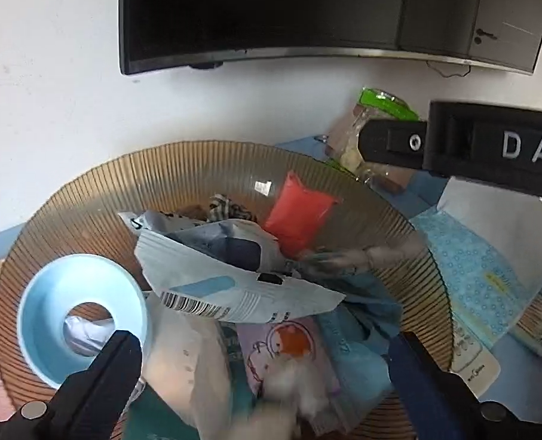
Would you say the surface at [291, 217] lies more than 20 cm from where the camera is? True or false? true
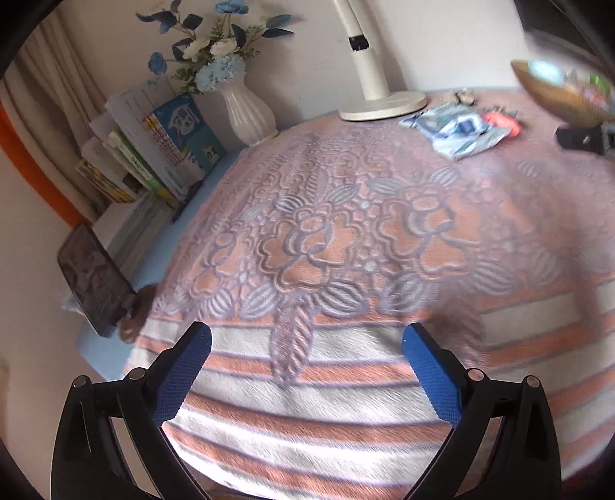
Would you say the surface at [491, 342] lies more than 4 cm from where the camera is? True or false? true
